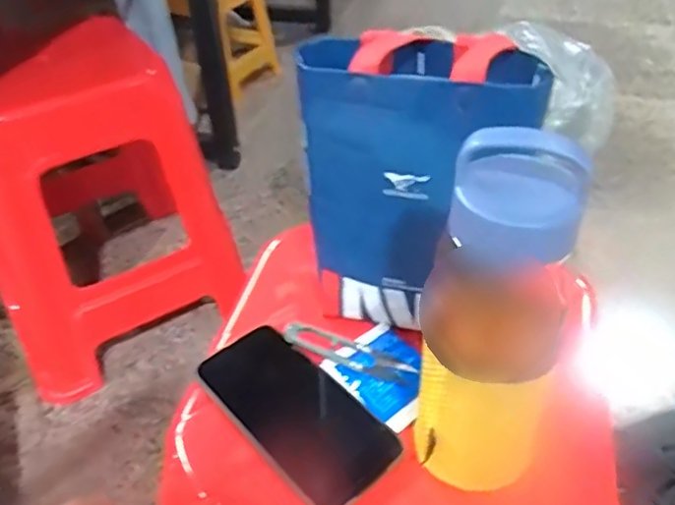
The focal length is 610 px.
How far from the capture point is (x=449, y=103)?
0.369 meters

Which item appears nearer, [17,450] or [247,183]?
[17,450]

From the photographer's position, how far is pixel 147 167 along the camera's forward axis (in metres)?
1.246

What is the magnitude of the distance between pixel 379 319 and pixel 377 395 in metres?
0.067

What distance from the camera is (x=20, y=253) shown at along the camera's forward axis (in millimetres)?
932

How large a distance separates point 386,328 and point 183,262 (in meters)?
0.614

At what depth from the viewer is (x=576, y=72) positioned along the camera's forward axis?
1339 millimetres

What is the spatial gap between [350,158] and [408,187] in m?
0.044

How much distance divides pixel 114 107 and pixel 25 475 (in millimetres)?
574

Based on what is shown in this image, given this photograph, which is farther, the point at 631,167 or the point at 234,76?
the point at 234,76

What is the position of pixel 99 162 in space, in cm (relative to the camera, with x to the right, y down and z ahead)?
(-46.0, -17.4, 117.3)

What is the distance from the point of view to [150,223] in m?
1.356

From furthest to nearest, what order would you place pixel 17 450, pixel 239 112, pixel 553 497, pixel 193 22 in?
pixel 239 112
pixel 193 22
pixel 17 450
pixel 553 497

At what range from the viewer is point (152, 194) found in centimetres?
130.5

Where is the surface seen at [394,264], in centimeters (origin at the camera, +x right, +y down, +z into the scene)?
(4.1, 0.9, 44.1)

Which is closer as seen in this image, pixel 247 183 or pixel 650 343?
pixel 650 343

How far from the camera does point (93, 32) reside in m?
0.960

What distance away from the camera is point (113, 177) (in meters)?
1.218

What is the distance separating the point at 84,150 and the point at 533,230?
740mm

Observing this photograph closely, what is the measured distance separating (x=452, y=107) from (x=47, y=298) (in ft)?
2.656

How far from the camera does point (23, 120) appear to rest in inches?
31.28

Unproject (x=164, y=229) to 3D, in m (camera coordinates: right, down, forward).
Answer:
(-0.382, -0.051, 1.341)

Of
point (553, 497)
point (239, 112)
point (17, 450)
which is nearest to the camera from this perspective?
point (553, 497)
